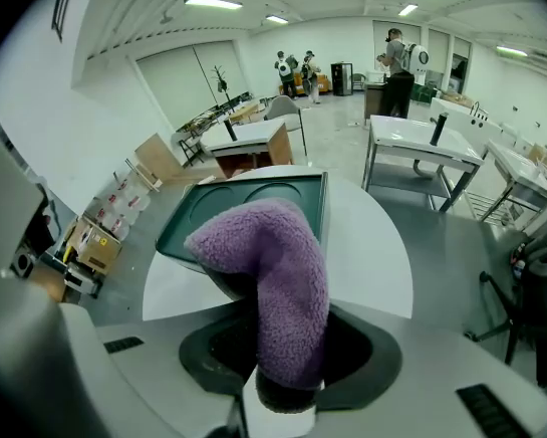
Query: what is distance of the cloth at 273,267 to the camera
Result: The range from the camera to the cloth at 273,267 is 78 mm.
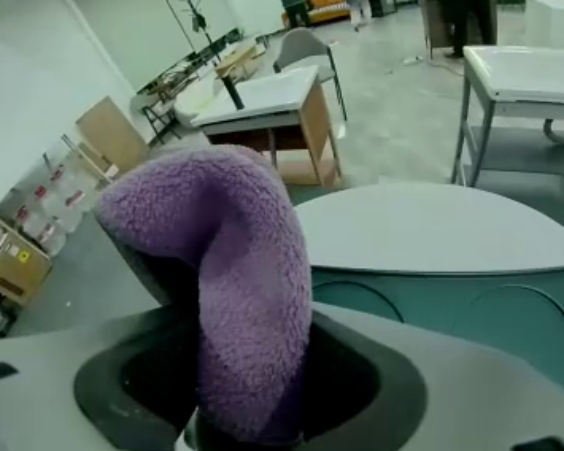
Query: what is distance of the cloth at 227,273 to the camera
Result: The range from the camera to the cloth at 227,273 is 80 mm.
